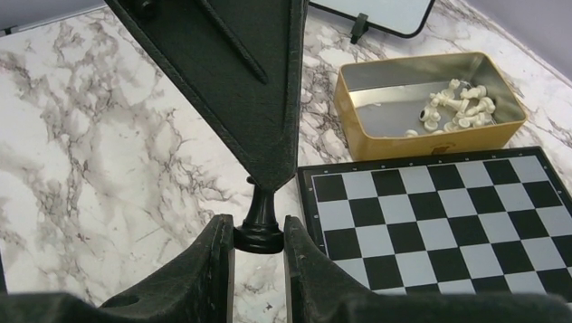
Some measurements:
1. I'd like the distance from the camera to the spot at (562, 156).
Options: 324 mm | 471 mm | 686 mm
471 mm
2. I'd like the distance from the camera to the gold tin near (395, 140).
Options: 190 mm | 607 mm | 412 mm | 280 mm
412 mm
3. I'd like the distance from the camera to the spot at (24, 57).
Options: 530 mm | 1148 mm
530 mm
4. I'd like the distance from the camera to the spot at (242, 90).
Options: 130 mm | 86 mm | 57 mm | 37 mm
130 mm
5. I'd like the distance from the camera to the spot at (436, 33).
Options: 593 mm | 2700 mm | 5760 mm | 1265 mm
593 mm
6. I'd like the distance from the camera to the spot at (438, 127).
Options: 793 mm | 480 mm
480 mm
